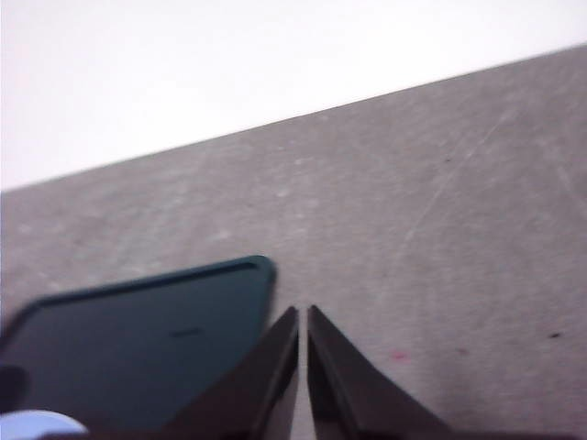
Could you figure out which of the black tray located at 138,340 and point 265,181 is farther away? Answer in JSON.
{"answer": "point 265,181"}
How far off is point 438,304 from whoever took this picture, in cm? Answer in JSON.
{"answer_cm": 28.2}
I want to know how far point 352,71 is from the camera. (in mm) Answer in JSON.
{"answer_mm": 661}
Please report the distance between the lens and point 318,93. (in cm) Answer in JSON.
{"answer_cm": 67.9}
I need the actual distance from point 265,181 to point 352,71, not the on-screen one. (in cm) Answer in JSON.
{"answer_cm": 26.6}
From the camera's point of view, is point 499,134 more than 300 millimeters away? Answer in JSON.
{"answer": true}
